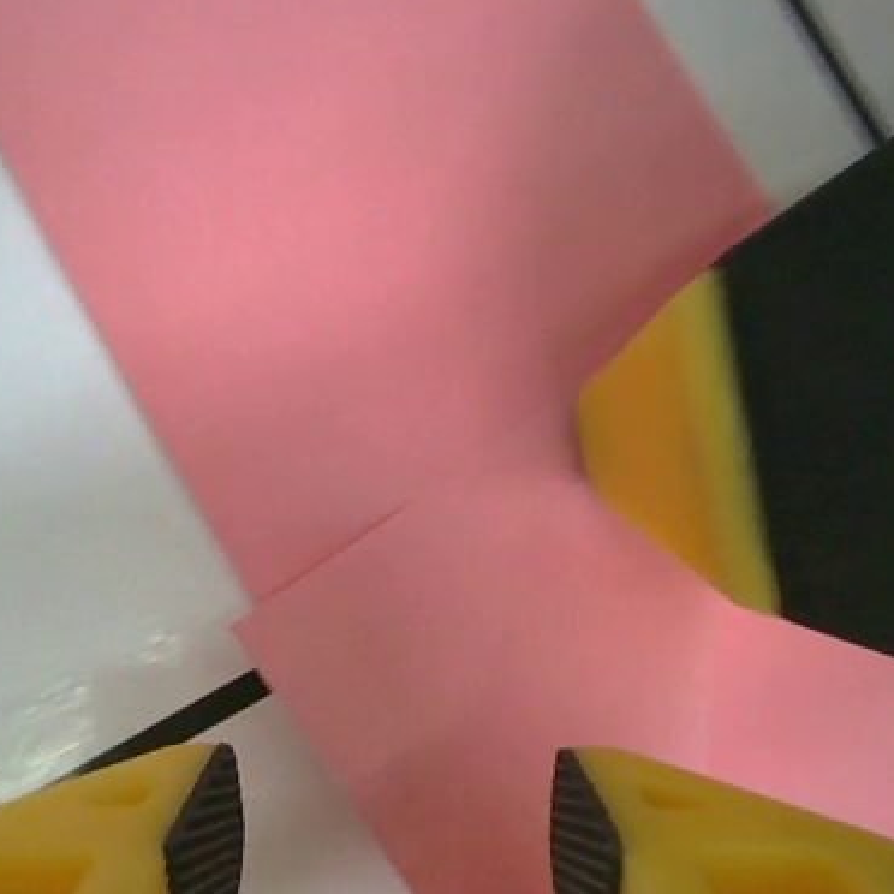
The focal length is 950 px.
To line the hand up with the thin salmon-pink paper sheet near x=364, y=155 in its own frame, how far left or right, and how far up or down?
Left by 4 millimeters / up by 49 millimeters

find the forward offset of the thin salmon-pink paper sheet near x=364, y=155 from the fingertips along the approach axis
About 72 millimeters

